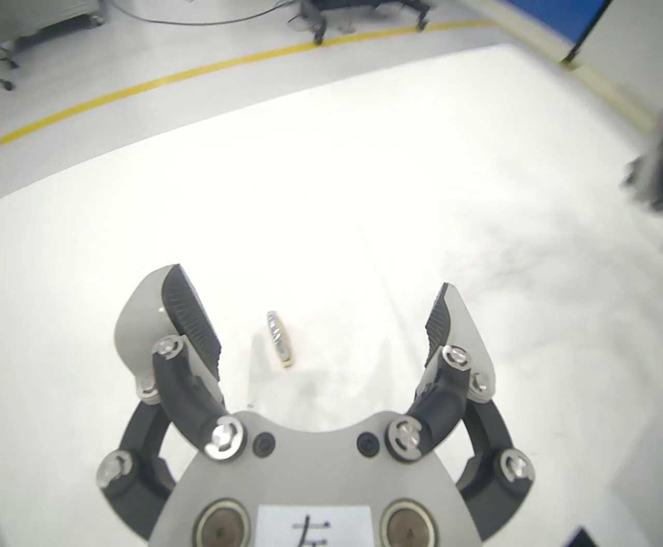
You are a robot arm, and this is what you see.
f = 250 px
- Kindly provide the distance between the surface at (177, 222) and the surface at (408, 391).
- roughly 28.9 cm
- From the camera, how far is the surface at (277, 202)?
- roughly 28.4 cm
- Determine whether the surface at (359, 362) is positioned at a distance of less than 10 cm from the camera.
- no
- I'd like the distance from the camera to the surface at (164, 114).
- roughly 134.5 cm
